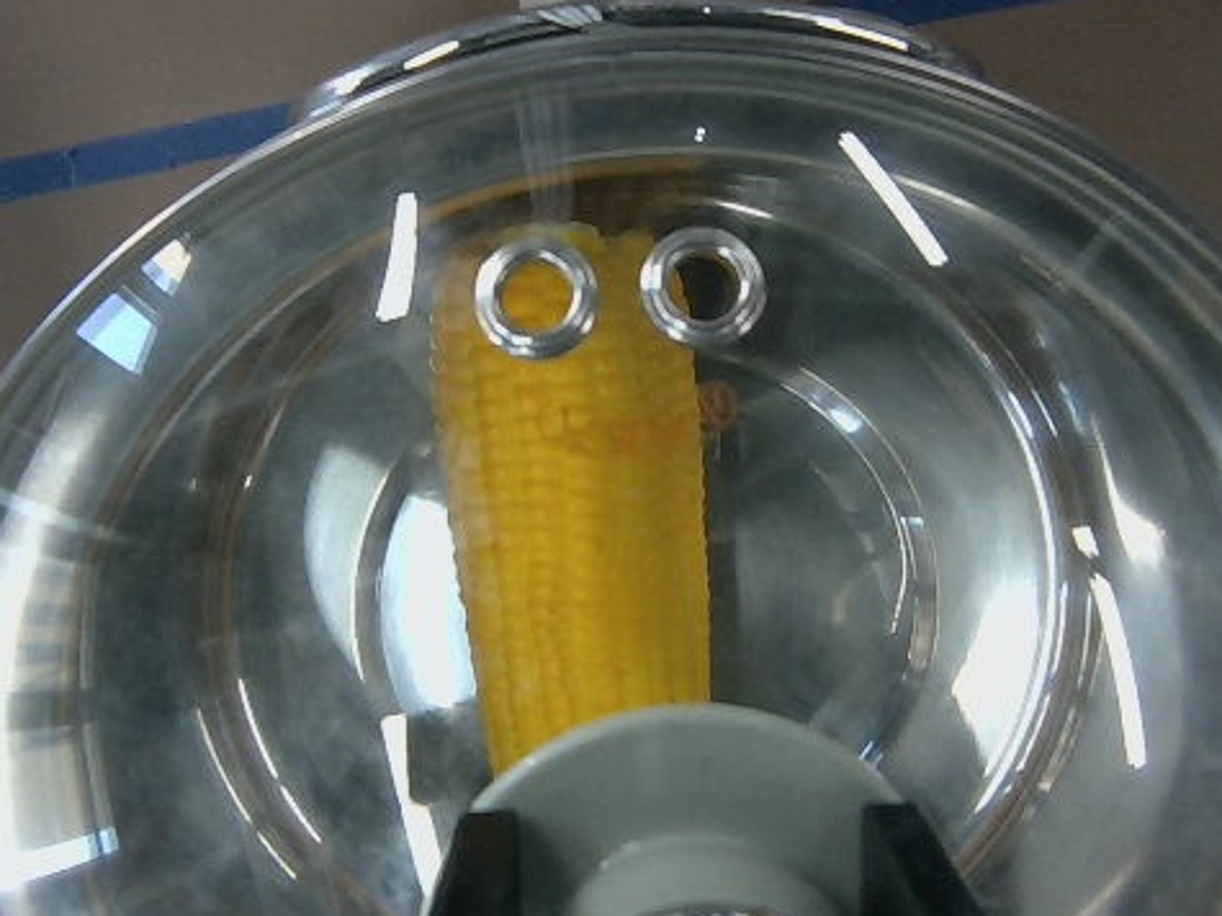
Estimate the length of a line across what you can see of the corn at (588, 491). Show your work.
Actual size ≈ 4.9 cm
Edges: (452, 511), (702, 476)
Size in pixels = √((702 - 452)² + (511 - 476)²) = 252 px
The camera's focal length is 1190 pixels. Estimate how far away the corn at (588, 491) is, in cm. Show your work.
Depth = focal length · actual size / size in pixels = 1190 · 4.9 / 252 = 23.1 cm
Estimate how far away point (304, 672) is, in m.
0.275
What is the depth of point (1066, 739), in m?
0.258
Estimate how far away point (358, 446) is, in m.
0.261
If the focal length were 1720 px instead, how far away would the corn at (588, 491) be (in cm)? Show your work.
Depth = focal length · actual size / size in pixels = 1720 · 4.9 / 252 = 33.4 cm
